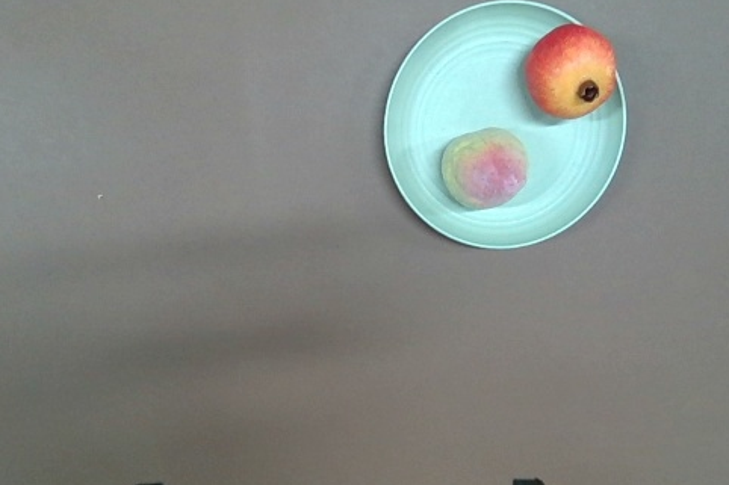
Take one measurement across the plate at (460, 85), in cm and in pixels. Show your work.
Actual size ≈ 22.6 cm
Edge pixels: (431, 28), (573, 222)
Size in the image = √((573 − 431)² + (222 − 28)²) = 240 px
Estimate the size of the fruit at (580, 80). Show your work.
Actual size ≈ 7.6 cm
Edge pixels: (540, 40), (603, 103)
Size in the image = √((603 − 540)² + (103 − 40)²) = 89 px
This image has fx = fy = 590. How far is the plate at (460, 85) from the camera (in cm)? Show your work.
Distance from the camera = focal length × actual size / size in the image = 590 × 22.6 / 240 = 55.6 cm
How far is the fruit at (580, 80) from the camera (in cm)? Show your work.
Distance from the camera = focal length × actual size / size in the image = 590 × 7.6 / 89 = 50.4 cm
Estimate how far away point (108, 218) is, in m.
0.59
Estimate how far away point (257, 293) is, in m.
0.60
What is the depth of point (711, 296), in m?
0.60
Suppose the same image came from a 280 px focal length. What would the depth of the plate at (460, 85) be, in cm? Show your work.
Distance from the camera = focal length × actual size / size in the image = 280 × 22.6 / 240 = 26.4 cm
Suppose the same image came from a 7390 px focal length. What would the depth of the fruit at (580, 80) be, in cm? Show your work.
Distance from the camera = focal length × actual size / size in the image = 7390 × 7.6 / 89 = 631.1 cm
